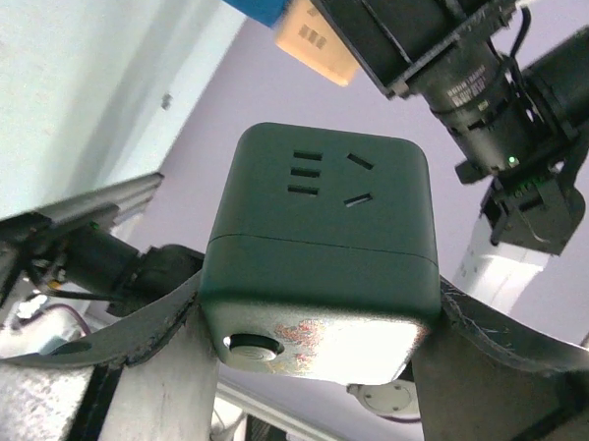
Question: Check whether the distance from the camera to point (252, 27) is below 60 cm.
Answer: No.

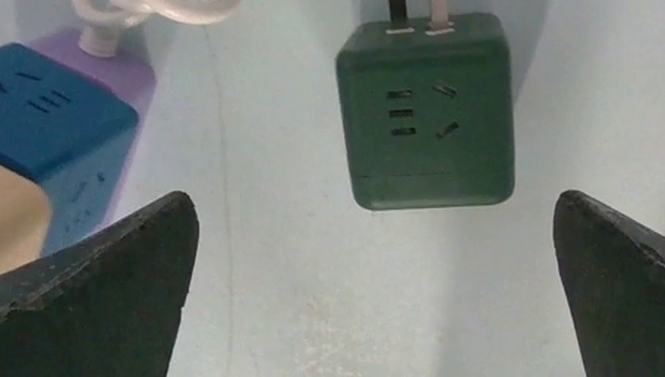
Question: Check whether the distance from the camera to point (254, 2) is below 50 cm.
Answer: Yes.

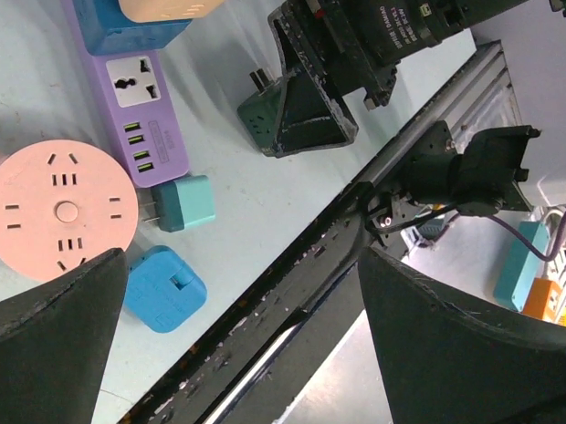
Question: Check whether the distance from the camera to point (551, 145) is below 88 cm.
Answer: Yes.

